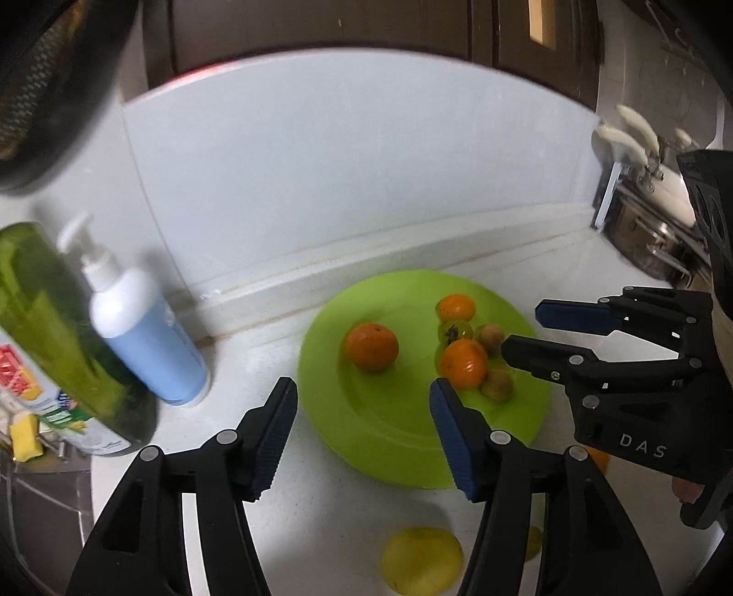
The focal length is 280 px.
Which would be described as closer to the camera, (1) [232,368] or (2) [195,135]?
(2) [195,135]

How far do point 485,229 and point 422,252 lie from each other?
0.332 ft

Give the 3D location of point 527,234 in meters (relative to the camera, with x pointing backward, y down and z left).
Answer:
(-0.367, -0.116, -0.250)

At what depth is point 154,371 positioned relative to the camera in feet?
0.54

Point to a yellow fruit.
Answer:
(422, 562)

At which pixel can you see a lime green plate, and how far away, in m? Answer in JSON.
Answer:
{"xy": [390, 431], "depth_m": 0.194}

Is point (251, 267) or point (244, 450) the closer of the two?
point (244, 450)

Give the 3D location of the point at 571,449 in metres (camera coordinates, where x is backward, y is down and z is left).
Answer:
(-0.060, 0.042, -0.063)

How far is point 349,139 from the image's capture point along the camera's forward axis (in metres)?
0.21

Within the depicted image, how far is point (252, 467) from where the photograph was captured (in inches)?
2.66

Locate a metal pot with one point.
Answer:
(651, 239)

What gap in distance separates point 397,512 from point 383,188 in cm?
27.5

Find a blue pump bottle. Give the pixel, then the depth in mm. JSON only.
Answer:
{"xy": [142, 330], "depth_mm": 145}

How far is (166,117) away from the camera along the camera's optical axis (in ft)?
0.43

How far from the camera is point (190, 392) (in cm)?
20.0

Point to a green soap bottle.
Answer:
[55, 335]

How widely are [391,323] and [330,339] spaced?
0.06m

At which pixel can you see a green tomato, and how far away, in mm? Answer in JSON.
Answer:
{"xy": [454, 330], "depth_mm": 232}

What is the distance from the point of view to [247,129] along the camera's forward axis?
0.17 m

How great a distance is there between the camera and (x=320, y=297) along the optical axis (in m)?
0.29

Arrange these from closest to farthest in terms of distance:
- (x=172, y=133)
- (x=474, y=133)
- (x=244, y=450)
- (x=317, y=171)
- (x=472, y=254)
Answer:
(x=244, y=450), (x=172, y=133), (x=317, y=171), (x=474, y=133), (x=472, y=254)

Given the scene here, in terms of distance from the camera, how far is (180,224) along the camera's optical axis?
0.638 feet

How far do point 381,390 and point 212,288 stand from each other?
0.612 ft
